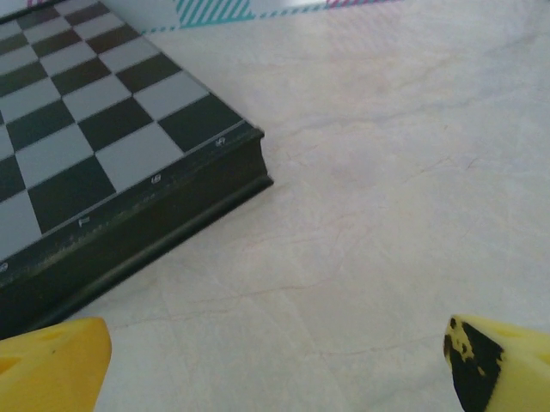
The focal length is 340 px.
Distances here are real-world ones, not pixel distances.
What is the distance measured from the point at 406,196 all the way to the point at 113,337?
176 millimetres

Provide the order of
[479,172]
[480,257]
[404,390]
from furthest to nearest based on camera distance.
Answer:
[479,172] → [480,257] → [404,390]

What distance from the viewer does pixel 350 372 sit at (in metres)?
0.144

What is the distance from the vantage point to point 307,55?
12.08 inches

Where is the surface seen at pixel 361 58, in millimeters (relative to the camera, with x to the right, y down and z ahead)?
(78, -129, 292)

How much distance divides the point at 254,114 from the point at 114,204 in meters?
0.137

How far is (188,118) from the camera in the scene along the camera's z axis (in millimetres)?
203

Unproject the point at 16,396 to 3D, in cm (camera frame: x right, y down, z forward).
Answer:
(-4.7, 3.5, 6.2)

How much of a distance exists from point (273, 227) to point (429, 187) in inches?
3.72

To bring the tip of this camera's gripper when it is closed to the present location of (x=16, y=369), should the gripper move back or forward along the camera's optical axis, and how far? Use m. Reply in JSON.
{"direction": "back", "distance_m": 0.029}

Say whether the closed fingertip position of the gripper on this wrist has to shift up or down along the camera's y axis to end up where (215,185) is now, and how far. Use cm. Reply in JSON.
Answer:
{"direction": "up", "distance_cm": 4.7}

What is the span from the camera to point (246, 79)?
0.973 ft

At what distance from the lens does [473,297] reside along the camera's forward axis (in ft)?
0.514

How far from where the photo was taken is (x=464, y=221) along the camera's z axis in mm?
182

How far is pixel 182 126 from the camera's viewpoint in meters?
0.198

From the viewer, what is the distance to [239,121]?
0.193 metres

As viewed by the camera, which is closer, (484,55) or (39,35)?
(484,55)

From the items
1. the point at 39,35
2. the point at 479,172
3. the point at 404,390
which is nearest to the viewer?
the point at 404,390

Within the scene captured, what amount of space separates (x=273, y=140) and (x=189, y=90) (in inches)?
2.59

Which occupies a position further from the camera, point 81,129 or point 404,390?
point 81,129

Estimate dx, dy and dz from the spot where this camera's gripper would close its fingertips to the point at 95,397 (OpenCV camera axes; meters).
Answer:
(-0.048, 0.015, -0.005)

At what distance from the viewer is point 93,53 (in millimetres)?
275

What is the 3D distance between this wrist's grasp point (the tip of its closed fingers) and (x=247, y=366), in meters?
0.071

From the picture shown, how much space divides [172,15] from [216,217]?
32.0 cm

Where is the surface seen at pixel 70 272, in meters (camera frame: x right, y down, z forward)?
(-0.099, 0.032, 0.165)

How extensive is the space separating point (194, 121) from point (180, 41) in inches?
8.69
